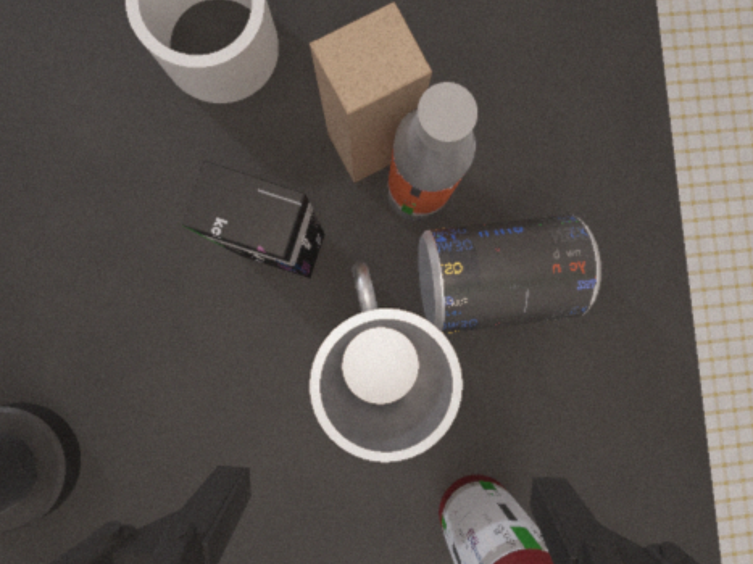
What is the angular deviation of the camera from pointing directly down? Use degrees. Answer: 5°.
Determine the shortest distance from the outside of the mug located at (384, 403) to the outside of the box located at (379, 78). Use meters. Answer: 0.07m.
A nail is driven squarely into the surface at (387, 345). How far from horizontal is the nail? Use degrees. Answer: 90°.
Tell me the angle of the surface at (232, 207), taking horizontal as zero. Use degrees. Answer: 0°.
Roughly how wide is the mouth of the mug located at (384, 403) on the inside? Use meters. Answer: 0.07m.
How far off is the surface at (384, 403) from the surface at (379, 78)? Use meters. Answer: 0.22m.
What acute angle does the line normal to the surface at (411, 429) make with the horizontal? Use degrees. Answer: 3°.
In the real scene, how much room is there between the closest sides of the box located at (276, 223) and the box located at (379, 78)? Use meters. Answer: 0.05m.
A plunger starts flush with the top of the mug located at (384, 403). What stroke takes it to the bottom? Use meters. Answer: 0.10m.
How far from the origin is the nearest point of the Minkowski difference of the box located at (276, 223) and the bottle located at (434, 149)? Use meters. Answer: 0.06m.
